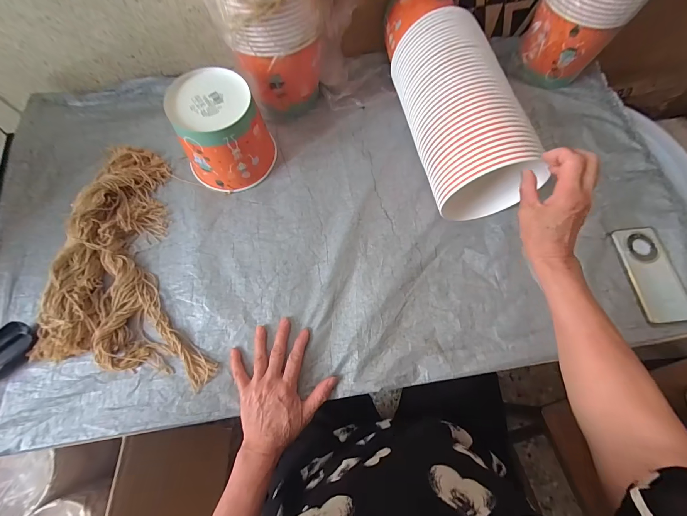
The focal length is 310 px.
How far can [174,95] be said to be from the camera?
0.491 m

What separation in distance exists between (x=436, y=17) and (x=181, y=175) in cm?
52.3

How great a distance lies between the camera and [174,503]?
2.090 ft

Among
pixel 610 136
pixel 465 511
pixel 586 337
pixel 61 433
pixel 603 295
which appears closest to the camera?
pixel 465 511

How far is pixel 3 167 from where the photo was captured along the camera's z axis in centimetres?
60.8

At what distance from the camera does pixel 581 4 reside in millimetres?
524

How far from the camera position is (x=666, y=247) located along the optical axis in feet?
1.719

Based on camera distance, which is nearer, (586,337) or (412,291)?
(586,337)

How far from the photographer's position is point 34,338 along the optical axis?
47.3 centimetres

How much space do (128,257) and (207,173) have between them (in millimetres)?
198

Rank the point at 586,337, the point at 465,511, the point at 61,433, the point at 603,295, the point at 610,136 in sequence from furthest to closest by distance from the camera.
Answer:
the point at 610,136, the point at 603,295, the point at 61,433, the point at 586,337, the point at 465,511

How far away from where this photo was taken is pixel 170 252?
53.8 cm

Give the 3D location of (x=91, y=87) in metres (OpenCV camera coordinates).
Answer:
(-0.587, -0.396, 0.716)

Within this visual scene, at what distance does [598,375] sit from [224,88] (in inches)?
25.16

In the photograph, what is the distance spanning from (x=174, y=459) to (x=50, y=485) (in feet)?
0.660

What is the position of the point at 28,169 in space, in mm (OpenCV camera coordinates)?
(-613, -171, 598)

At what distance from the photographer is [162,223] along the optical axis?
1.826 ft

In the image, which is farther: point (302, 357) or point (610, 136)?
point (610, 136)

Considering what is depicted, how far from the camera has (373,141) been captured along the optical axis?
24.23 inches

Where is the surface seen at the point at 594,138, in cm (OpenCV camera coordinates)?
(49.1, -23.3, 60.1)

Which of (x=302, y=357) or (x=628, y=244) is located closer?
(x=302, y=357)

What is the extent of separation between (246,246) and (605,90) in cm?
82.1

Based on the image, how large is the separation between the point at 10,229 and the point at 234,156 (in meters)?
0.432
